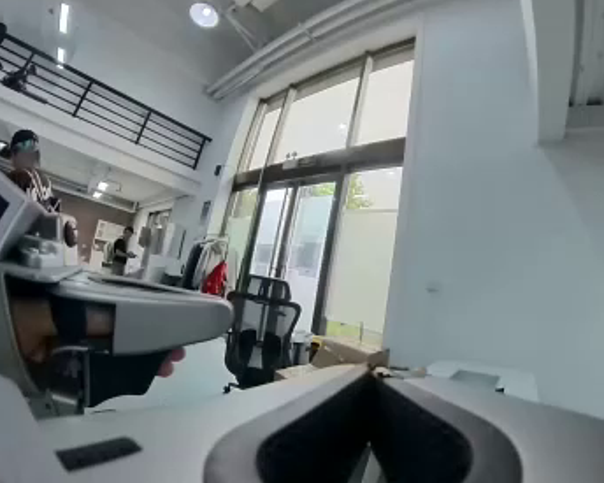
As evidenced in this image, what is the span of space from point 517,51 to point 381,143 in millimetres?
1747

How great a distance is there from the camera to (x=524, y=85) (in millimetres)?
1551

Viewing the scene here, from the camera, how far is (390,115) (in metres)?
2.974

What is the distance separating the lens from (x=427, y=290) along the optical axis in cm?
186.6

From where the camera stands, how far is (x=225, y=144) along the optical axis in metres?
5.285

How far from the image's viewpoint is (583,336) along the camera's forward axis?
1009 millimetres

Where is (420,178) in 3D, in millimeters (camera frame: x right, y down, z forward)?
(1022, -562, 2116)

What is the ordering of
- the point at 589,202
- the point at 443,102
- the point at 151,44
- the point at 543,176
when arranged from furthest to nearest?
1. the point at 151,44
2. the point at 443,102
3. the point at 543,176
4. the point at 589,202

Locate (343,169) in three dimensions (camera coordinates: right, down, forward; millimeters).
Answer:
(486, -887, 3158)

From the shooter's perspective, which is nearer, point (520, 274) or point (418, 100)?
point (520, 274)

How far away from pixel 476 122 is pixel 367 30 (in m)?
2.605

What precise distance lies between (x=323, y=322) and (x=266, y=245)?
1.572 metres

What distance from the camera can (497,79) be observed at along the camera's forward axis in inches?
68.40

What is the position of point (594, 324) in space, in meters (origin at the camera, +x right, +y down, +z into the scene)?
(1.752, 0.555, 0.974)

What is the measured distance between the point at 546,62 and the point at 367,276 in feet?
7.535

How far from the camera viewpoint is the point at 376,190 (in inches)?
111.62

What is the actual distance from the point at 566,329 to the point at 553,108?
1.456 metres

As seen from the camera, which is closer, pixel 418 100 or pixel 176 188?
pixel 418 100

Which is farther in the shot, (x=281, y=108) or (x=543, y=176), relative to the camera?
(x=281, y=108)

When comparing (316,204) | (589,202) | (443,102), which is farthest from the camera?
(316,204)

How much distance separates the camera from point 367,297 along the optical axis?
2.562 metres

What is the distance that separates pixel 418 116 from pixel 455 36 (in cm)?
120.4

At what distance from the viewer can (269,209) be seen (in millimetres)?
4148
